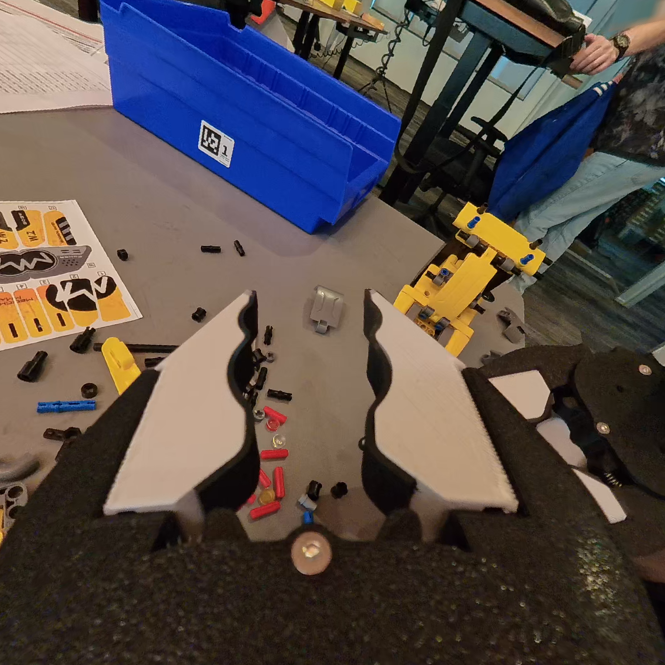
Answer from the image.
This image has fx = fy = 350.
1. Is the spot at pixel (270, 434) more remote from the camera than the spot at pixel (307, 45)? Return a boolean.
False
2. Tell me how far into the scene the spot at pixel (2, 37) sits, measured from the camera. (in inches)
14.4 inches
3. whats closer to the camera the spot at pixel (638, 335) or the spot at pixel (89, 323)
The spot at pixel (89, 323)
4. what depth is the spot at pixel (239, 114) at
(in inches)
12.8 inches
5. camera to the spot at pixel (649, 531) distance pls
(in inches)
6.2 inches
6. Measure the straight-line distance from the spot at pixel (239, 114) to the spot at pixel (638, 335). (in inches)
144.2 inches
7. Estimate how far the spot at pixel (649, 531) lies from the spot at pixel (89, 323) in the physical scene. (in inches)
11.8 inches
